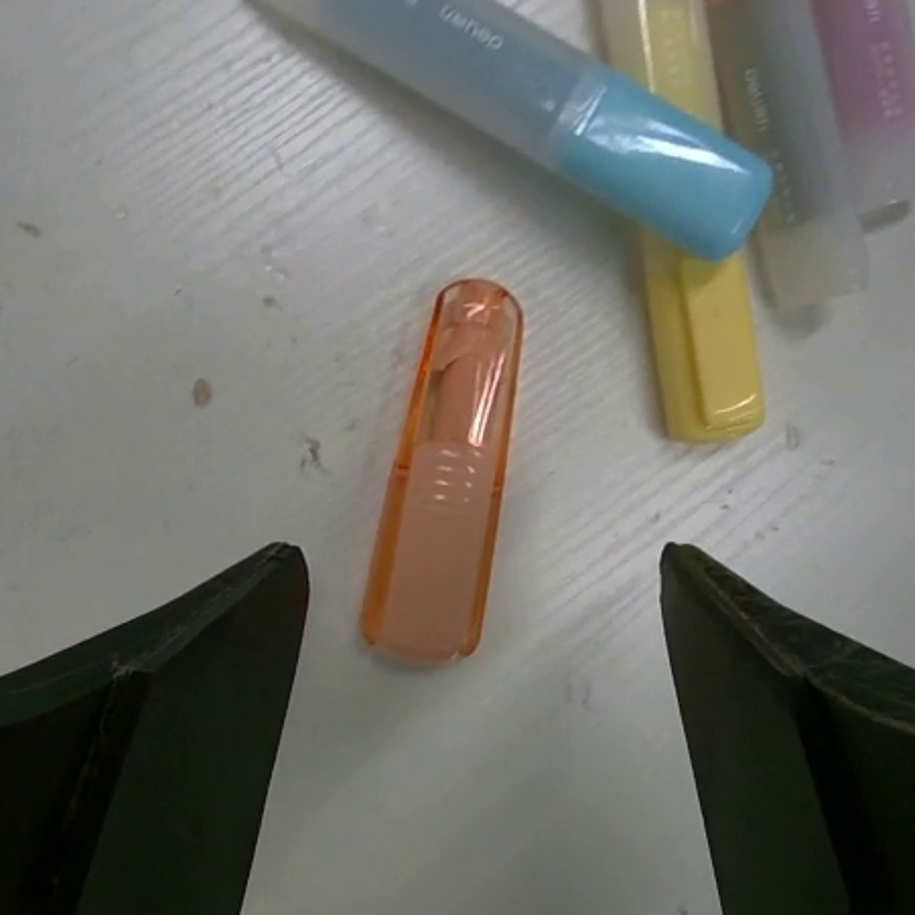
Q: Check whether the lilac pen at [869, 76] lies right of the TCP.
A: yes
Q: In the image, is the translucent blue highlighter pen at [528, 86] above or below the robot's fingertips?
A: The translucent blue highlighter pen at [528, 86] appears above the robot's fingertips in the image.
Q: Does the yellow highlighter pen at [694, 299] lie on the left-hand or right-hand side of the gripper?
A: Hmm, right.
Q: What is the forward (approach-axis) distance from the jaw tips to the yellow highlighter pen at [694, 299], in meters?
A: Still 0.061 m.
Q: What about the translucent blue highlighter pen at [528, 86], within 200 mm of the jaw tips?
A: yes
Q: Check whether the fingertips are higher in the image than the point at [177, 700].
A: Yes.
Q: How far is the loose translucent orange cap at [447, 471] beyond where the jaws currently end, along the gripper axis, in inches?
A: The loose translucent orange cap at [447, 471] is 1.1 in ahead.
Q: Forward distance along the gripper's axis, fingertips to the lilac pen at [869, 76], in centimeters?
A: I'd say 10.9 cm.
